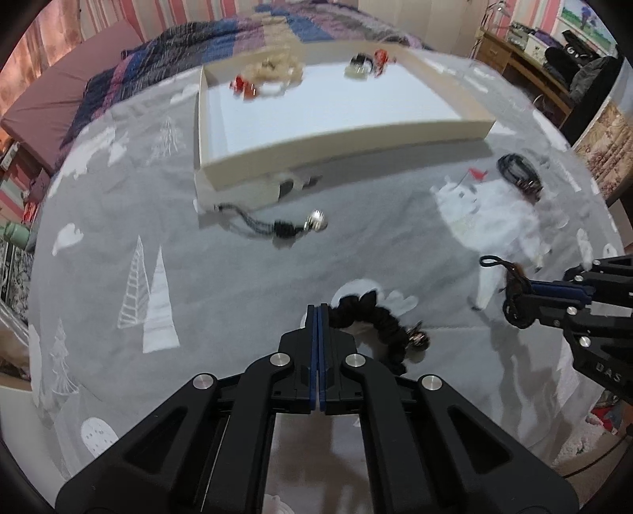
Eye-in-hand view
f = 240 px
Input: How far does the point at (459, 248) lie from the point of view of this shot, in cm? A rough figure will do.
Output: About 17 centimetres.
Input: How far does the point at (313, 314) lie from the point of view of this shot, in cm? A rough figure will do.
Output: About 11 centimetres.
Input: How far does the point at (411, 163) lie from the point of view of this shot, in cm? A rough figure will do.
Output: About 21 centimetres.
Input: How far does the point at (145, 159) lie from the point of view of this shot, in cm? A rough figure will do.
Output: About 21 centimetres.
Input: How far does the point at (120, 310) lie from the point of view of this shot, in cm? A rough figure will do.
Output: About 15 centimetres.
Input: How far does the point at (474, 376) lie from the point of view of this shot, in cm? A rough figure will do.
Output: About 13 centimetres.
